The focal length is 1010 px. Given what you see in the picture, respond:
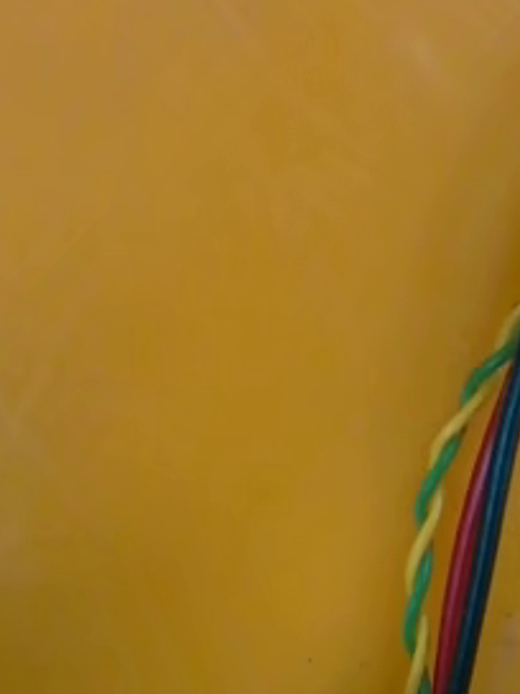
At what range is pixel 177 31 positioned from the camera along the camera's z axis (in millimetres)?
76

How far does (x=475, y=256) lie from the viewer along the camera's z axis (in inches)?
3.05

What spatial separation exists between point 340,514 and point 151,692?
2.3 centimetres

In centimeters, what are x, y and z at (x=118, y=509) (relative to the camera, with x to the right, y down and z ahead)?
(-1.1, 1.3, 8.2)

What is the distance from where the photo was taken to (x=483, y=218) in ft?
0.25

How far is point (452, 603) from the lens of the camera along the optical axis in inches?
3.16

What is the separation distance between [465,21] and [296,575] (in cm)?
4.4

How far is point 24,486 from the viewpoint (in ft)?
0.27

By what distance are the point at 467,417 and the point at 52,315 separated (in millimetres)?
33

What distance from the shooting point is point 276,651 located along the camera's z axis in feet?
0.28

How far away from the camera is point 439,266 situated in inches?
3.06

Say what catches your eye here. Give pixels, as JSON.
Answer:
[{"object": "black-and-red cable", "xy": [513, 404]}]

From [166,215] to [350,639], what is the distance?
0.04 metres

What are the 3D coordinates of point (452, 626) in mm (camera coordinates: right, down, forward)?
(16, 23, 80)

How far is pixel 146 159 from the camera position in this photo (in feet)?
0.25
